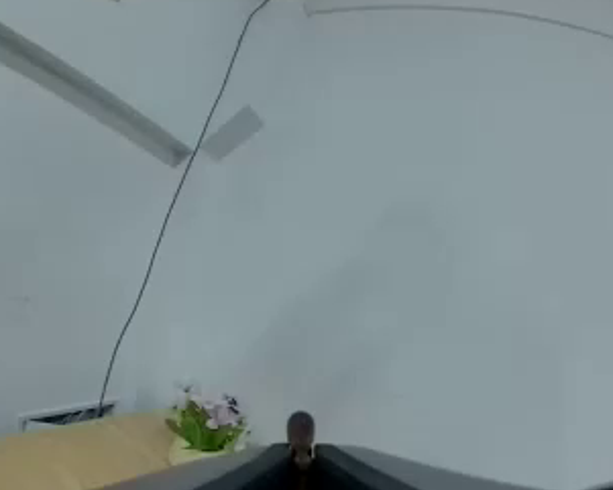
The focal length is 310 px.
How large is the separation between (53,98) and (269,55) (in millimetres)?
751

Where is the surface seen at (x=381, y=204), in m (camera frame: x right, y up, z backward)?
(0.193, 0.107, -0.787)

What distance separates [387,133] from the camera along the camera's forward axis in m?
0.840

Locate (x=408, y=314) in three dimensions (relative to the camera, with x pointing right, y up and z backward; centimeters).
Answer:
(24.2, -16.0, -69.1)

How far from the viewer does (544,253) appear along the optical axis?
0.632 m

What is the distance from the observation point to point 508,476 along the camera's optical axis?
506 mm

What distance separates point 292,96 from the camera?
97.7 cm

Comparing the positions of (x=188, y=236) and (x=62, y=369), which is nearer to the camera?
(x=62, y=369)

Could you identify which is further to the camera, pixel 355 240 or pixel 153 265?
pixel 153 265

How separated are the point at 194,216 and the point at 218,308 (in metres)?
0.317

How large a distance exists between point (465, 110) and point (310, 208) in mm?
516

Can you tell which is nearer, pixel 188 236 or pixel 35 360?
pixel 35 360

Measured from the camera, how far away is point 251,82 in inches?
40.61

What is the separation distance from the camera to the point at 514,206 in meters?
0.686

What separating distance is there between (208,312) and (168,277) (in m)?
0.201

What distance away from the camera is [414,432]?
60.6 centimetres

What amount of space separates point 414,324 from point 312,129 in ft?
2.062

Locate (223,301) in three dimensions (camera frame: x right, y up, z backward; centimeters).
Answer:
(-23.9, -16.0, -84.6)

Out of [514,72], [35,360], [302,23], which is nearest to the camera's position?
[35,360]

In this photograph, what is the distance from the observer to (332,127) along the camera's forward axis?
2.943ft

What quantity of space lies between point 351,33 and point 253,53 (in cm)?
34.5

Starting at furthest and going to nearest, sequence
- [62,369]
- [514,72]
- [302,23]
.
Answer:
[302,23], [514,72], [62,369]

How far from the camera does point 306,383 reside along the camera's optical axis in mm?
714
